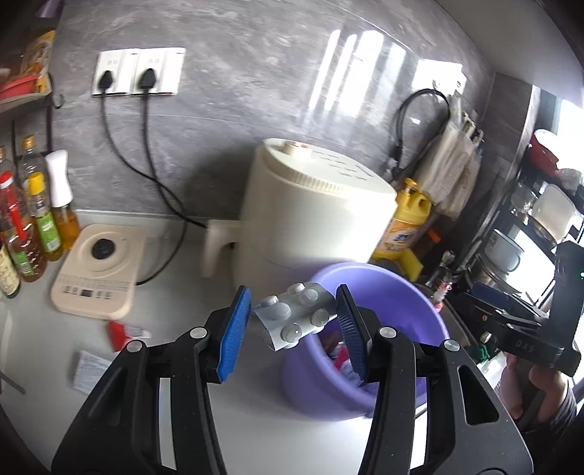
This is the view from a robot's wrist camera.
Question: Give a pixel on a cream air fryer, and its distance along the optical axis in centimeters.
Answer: x=313, y=204, 24.0 centimeters

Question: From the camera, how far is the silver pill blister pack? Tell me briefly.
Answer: About 11.4 centimeters.

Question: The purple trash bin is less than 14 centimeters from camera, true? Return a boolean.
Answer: False

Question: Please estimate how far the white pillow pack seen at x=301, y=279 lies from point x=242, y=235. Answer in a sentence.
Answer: I can't see the white pillow pack here.

